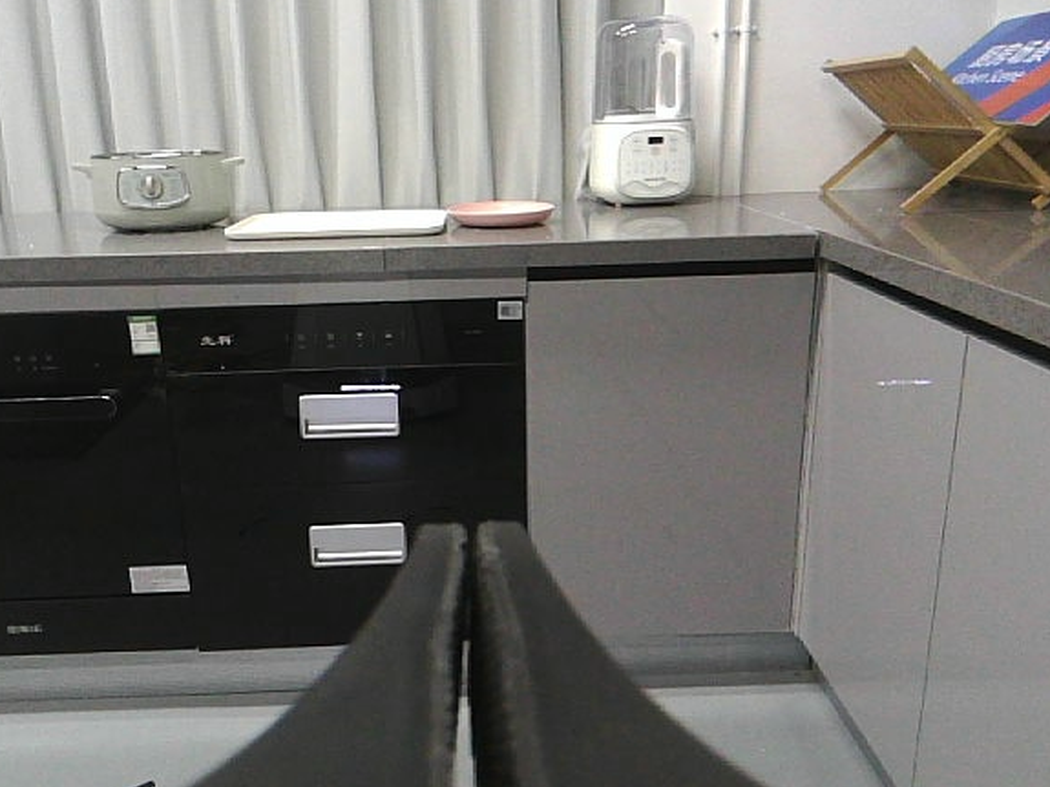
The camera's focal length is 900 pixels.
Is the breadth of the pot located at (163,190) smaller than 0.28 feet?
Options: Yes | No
No
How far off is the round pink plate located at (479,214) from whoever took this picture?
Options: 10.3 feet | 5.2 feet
5.2 feet
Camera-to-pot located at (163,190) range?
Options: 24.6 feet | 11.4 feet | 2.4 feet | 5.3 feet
5.3 feet
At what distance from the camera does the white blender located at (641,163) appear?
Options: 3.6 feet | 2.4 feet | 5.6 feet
5.6 feet
